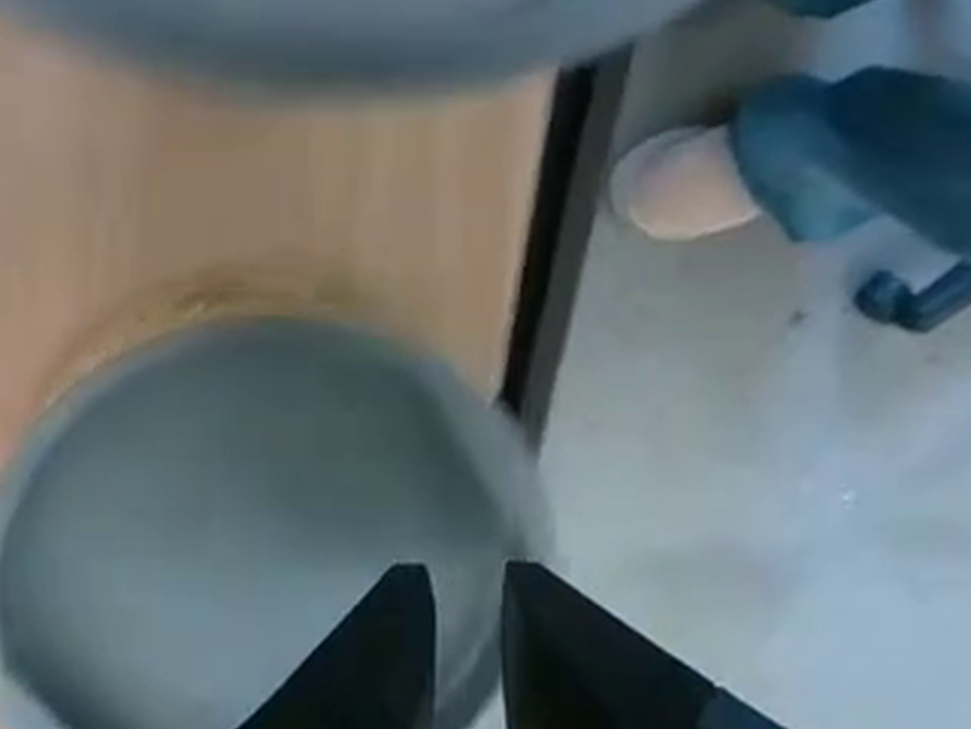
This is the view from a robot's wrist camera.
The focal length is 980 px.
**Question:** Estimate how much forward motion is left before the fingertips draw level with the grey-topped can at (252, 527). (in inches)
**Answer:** Roughly 1.1 in ahead of the tips.

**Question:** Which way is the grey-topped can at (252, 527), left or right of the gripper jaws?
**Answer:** Left, judging by the image.

